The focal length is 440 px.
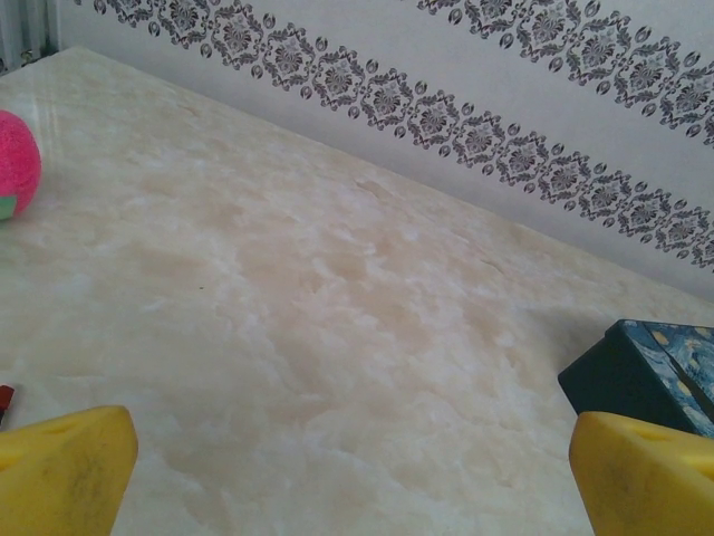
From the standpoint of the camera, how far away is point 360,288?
1.212 ft

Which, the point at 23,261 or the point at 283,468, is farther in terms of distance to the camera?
the point at 23,261

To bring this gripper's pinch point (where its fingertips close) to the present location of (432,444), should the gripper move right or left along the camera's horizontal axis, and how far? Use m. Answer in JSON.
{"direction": "right", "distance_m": 0.053}

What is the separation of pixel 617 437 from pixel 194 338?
0.248m

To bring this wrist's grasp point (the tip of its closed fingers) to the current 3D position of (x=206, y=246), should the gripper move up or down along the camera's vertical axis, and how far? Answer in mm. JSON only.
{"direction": "up", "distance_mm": 54}

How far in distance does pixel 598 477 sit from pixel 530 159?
50.7 centimetres

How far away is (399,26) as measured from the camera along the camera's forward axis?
18.00 inches

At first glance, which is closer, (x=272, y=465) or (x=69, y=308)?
(x=272, y=465)

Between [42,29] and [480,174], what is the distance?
53.0 centimetres

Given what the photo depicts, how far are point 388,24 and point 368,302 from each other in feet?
0.987

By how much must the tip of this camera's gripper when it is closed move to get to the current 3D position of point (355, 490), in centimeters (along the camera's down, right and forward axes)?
(9.0, 0.2, 15.3)

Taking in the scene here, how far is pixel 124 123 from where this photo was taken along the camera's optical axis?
1.361ft

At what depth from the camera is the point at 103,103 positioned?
0.426 m

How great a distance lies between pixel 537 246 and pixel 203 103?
43.0 cm

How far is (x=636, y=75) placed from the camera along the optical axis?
0.460 metres

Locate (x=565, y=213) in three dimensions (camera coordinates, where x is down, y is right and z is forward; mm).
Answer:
(-75, 280, 567)

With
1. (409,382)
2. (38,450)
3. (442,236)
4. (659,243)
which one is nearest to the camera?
(38,450)

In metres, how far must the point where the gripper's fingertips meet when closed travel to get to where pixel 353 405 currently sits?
0.200

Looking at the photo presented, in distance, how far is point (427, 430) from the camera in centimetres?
29.3

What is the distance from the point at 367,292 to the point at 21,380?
0.780 ft

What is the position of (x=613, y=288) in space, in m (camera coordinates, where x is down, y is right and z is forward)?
(0.021, 0.324, 0.535)

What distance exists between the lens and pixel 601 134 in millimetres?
501

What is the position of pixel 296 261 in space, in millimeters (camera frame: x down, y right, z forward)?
(-8, -44, 364)

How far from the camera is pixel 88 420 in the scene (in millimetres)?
83

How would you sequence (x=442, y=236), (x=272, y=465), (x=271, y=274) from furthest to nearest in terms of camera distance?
1. (x=442, y=236)
2. (x=271, y=274)
3. (x=272, y=465)

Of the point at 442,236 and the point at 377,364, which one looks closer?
the point at 377,364

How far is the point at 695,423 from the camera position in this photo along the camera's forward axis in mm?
278
